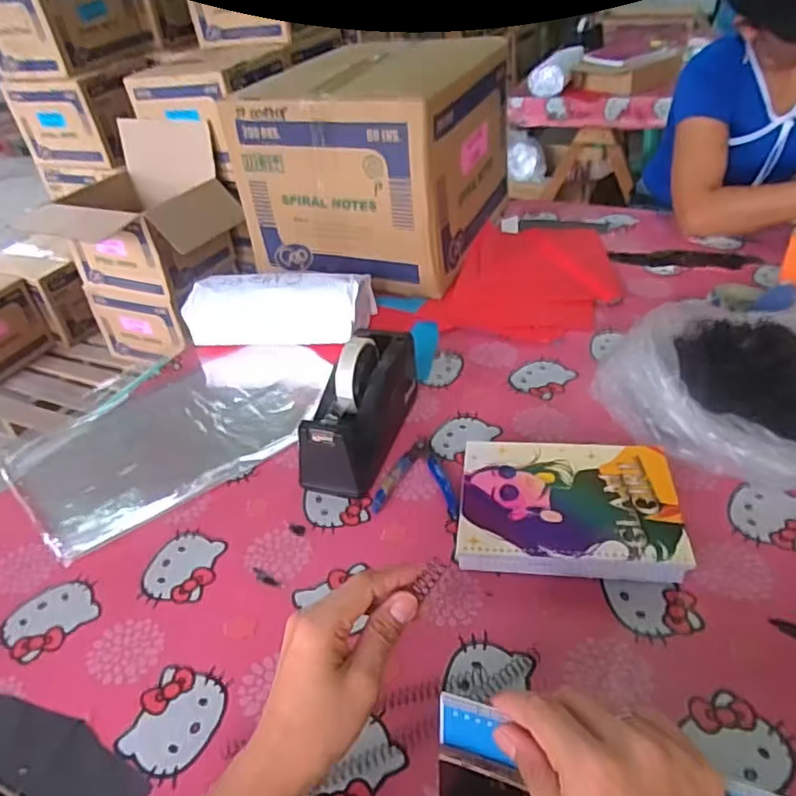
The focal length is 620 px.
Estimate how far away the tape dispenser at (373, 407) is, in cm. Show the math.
Edge pixels: (398, 332), (318, 493)
Physical span ≈ 20.4 cm
Span in pixels = √((398 − 318)² + (493 − 332)²) = 180 px
Depth = focal length × physical span / span in pixels = 620 × 20.4 / 180 = 70.3 cm
